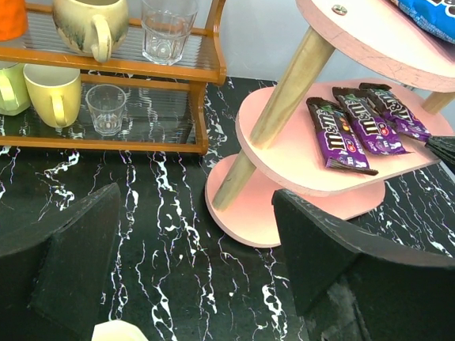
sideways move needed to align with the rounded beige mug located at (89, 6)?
Left 14.0 centimetres

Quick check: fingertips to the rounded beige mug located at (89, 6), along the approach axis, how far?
30.2 centimetres

